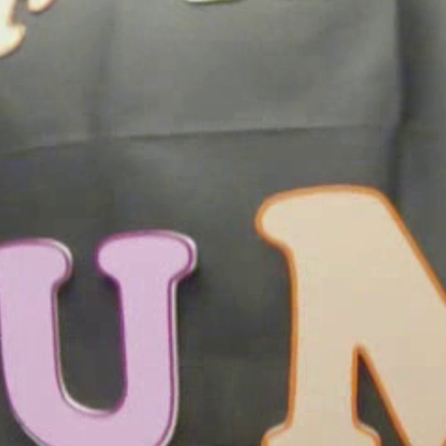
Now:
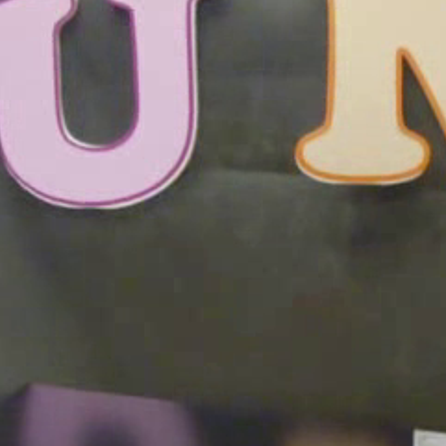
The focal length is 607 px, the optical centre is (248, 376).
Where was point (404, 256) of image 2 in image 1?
out of view
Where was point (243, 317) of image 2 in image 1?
out of view
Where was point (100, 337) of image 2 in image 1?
out of view
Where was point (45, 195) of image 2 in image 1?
out of view
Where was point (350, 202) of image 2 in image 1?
out of view
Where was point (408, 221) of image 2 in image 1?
out of view
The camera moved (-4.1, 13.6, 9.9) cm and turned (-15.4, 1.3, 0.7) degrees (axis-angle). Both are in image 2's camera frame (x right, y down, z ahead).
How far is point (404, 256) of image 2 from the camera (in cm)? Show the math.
In image 1: out of view, so can't triangulate
Depth ≈ 55.2 cm
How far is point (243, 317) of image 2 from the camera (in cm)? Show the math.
In image 1: out of view, so can't triangulate
Depth ≈ 62.3 cm
